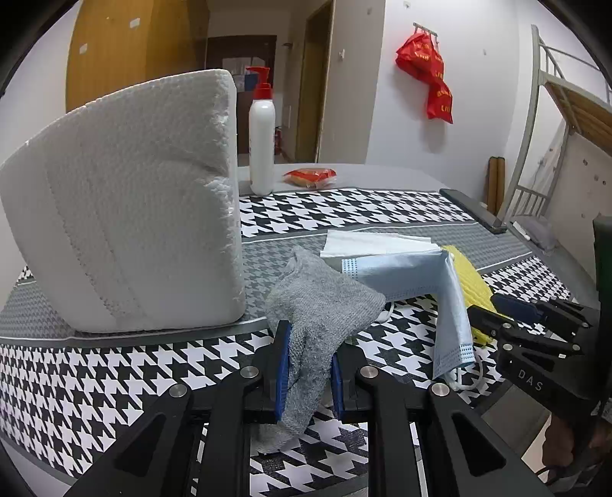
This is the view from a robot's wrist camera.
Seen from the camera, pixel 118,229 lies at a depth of 9cm.
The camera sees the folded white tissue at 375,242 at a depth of 23cm.
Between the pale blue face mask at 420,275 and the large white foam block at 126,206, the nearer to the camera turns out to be the large white foam block.
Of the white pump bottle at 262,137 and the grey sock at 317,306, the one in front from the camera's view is the grey sock.
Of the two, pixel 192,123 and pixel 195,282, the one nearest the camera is pixel 192,123.
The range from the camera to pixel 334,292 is 13cm.
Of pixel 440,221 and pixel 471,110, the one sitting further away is pixel 471,110.
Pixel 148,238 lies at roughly 10cm from the camera.
